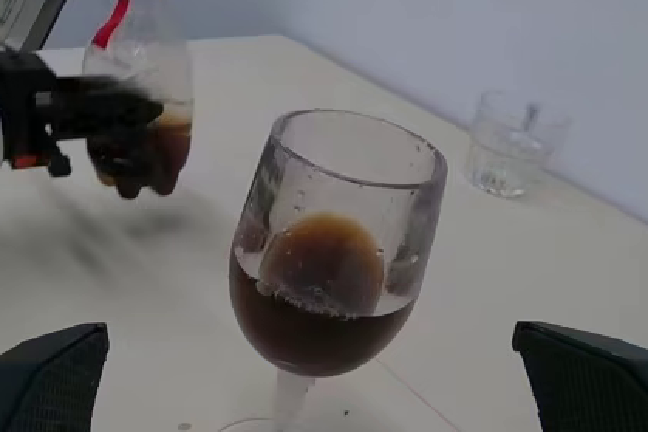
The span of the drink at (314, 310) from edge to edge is 5.3 centimetres.
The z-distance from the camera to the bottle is 36.2 centimetres.
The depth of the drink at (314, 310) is 19.2 centimetres.
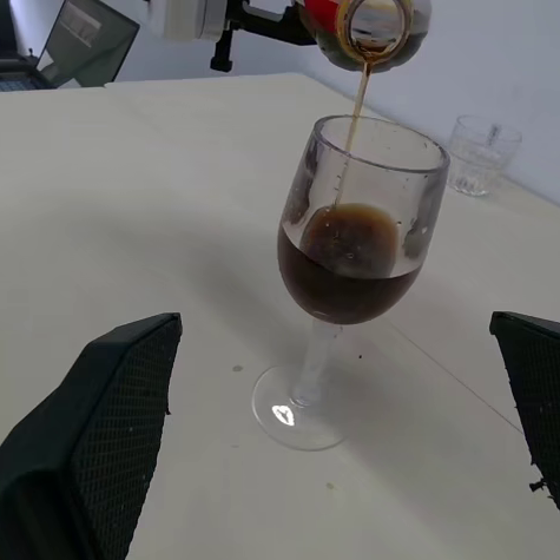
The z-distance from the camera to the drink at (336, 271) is 19.1 centimetres.
